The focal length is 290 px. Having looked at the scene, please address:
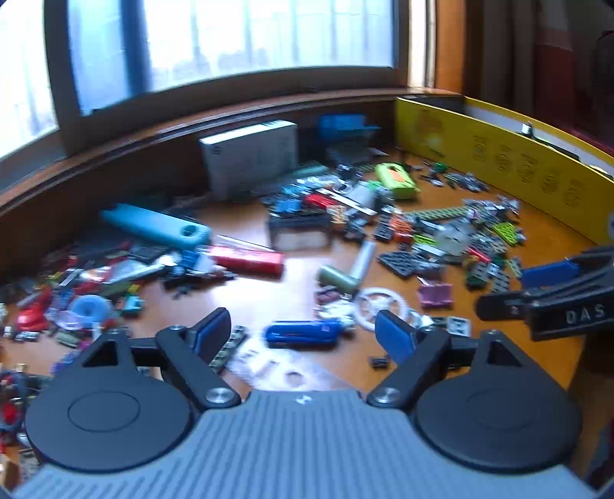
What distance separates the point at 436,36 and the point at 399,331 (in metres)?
0.82

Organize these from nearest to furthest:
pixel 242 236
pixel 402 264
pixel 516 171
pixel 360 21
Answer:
pixel 402 264 → pixel 242 236 → pixel 516 171 → pixel 360 21

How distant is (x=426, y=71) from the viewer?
64.9 centimetres

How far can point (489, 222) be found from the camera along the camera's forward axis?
283 mm

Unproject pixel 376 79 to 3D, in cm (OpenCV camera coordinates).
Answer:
(16.2, -36.9, 55.4)

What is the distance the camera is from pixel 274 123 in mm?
357

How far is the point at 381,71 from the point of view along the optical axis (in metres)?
0.55

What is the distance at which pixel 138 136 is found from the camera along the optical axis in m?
0.30

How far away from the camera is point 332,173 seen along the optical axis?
0.38m

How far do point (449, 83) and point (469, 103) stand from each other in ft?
0.29

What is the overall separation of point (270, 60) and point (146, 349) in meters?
0.52

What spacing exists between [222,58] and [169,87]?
11.2 cm

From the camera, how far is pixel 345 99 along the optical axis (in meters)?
0.42

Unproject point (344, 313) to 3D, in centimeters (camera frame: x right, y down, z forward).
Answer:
(2.8, 4.9, 19.6)

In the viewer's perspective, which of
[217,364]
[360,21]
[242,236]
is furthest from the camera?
[360,21]

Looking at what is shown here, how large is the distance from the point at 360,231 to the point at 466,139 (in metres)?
0.27

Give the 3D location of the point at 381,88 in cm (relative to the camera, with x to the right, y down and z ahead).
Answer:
(16.6, -33.6, 53.8)

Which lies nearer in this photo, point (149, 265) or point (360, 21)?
point (149, 265)

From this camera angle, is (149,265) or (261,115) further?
(261,115)

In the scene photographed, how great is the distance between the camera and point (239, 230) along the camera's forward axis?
0.29m

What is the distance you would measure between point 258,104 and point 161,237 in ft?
0.82

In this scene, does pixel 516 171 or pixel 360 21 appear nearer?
pixel 516 171

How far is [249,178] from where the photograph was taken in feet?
1.16
